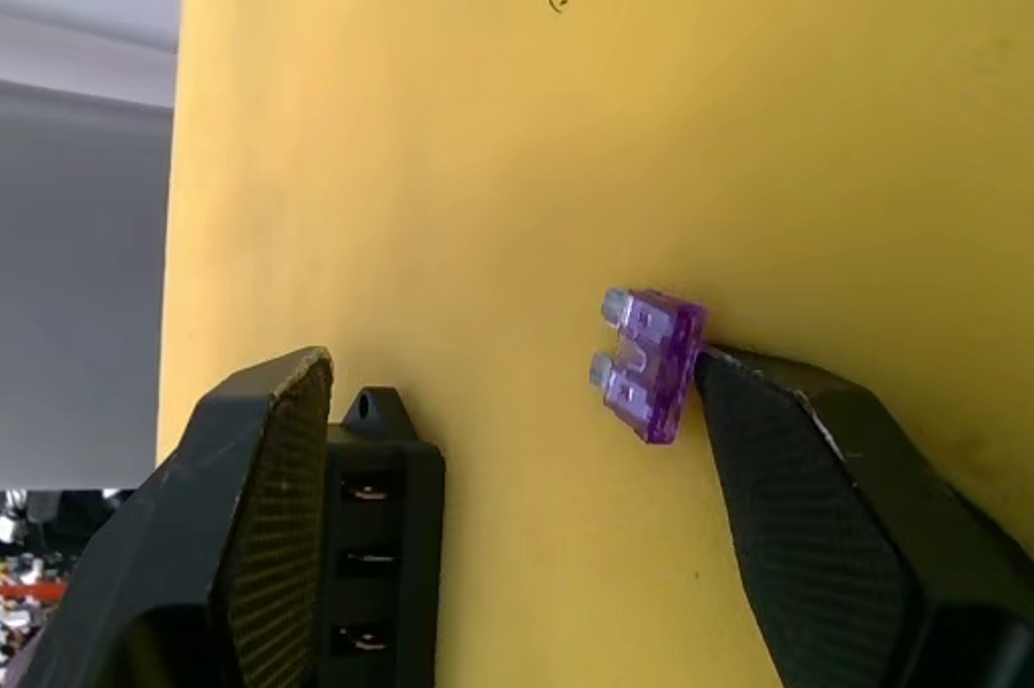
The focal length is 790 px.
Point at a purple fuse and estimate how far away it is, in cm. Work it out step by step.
Pixel: (654, 361)
Edge pixels: (626, 420), (661, 292)
Apparent size = sqrt((661 - 626)**2 + (420 - 292)**2) = 133 px
Actual size ~ 1.6 cm
Depth = focal length * actual size / apparent size = 790 * 1.6 / 133 = 9.5 cm
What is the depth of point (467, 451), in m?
0.144
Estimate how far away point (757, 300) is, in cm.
8.7
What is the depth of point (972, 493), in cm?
6.6
